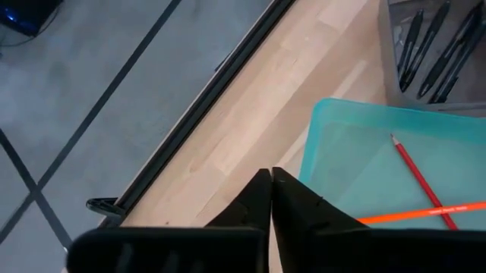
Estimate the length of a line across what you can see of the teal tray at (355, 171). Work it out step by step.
Real size ~ 13.2 cm
Edges: (389, 213), (403, 108)
Size in the image = sqrt((403 - 389)**2 + (213 - 108)**2) = 106 px
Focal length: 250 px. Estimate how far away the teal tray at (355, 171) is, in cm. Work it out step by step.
Distance from the camera = focal length * real size / size in the image = 250 * 13.2 / 106 = 31.1 cm
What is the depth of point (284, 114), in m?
0.38
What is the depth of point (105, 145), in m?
1.59
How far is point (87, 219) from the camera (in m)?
1.50
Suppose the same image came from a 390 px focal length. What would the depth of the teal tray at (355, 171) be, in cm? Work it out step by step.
Distance from the camera = focal length * real size / size in the image = 390 * 13.2 / 106 = 48.6 cm
